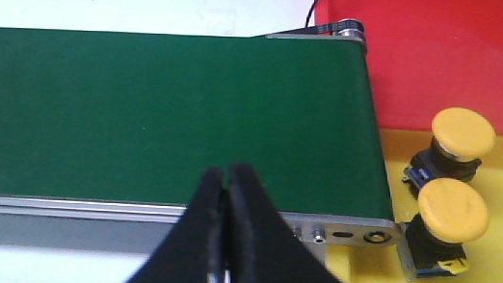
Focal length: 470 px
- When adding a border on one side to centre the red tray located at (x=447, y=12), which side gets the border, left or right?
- Right
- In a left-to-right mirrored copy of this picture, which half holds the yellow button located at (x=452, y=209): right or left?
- Left
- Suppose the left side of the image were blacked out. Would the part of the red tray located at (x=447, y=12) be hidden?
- No
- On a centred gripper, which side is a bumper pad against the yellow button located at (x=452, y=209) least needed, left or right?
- Left
